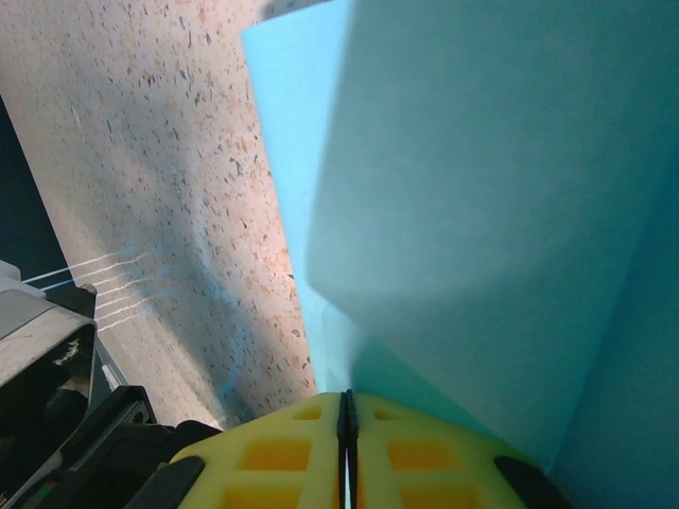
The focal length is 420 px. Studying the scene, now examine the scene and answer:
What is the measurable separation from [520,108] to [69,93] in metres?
0.236

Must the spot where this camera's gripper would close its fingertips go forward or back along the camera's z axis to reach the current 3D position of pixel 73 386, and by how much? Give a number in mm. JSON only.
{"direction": "forward", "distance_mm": 24}

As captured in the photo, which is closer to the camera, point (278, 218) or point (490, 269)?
point (490, 269)

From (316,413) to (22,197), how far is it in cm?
59.7

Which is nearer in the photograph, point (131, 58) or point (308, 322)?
point (308, 322)

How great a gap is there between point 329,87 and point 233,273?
74mm

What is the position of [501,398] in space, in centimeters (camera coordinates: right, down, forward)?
(2.5, 2.2, 6.5)

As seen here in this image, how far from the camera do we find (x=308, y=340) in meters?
0.104

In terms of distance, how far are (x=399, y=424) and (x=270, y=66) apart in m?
0.070

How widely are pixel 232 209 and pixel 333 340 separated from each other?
4.5 cm

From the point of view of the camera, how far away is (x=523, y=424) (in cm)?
6.3

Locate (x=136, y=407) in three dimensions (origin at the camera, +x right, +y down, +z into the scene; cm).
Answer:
(-8.3, 6.1, 16.7)

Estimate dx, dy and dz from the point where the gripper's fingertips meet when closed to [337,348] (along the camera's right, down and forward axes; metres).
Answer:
(-0.002, -0.014, 0.001)

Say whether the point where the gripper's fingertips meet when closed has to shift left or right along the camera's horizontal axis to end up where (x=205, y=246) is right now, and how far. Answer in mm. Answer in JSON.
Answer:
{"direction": "left", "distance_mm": 46}

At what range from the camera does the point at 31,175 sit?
0.511 metres

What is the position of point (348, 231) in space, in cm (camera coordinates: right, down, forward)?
(0.1, -0.5, 7.7)

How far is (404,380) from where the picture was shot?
80mm

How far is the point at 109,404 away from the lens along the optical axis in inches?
6.25

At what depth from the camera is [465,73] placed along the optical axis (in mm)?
52

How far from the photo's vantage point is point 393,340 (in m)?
0.079

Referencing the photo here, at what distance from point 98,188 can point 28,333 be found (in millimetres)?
165

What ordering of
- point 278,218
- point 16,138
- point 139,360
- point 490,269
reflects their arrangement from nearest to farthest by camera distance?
1. point 490,269
2. point 278,218
3. point 139,360
4. point 16,138

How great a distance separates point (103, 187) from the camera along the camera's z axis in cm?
22.2

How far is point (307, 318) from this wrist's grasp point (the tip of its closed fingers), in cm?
2.3

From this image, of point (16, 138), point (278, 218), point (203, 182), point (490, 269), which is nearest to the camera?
point (490, 269)

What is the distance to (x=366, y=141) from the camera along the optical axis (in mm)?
67

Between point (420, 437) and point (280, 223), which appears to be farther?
point (280, 223)
